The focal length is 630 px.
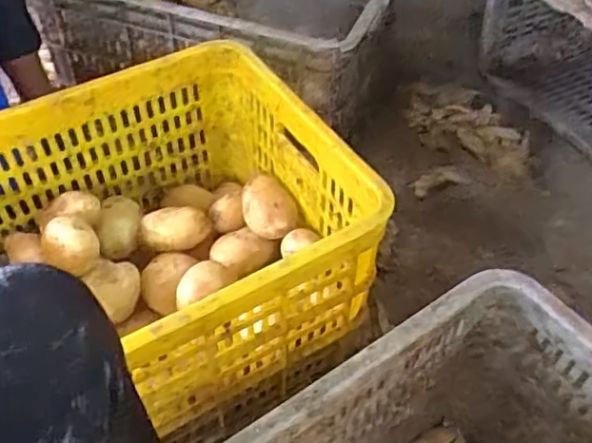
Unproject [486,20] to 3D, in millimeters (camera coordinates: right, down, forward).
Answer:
(383, -404, 1265)

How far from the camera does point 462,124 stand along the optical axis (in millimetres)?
1165

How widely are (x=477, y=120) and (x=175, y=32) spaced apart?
0.559 meters

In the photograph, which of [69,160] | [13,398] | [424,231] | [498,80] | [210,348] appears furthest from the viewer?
[498,80]

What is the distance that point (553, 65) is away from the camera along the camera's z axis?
139.5 cm

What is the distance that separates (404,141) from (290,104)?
1.554 feet

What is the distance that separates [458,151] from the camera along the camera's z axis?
45.73 inches

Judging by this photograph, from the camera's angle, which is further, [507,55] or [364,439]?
[507,55]

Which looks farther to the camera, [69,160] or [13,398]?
[69,160]

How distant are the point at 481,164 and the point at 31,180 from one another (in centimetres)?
73.3

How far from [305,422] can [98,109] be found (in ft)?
1.522

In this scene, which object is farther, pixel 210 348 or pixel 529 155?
pixel 529 155

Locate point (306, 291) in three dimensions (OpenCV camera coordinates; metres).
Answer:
(0.011, 0.069, 0.620)

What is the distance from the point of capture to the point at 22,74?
0.977 m

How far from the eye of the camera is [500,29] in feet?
4.220

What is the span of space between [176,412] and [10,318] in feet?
1.190

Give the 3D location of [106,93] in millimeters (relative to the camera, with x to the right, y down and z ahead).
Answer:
(-226, -152, 750)

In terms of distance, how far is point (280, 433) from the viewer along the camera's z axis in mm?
468

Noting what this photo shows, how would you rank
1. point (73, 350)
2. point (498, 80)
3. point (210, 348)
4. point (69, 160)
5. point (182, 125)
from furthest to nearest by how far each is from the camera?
point (498, 80) → point (182, 125) → point (69, 160) → point (210, 348) → point (73, 350)

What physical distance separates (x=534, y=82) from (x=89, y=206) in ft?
3.504

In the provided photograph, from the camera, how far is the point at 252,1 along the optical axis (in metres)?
1.416

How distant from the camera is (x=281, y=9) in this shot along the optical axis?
4.547 feet

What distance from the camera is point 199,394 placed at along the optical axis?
2.077ft
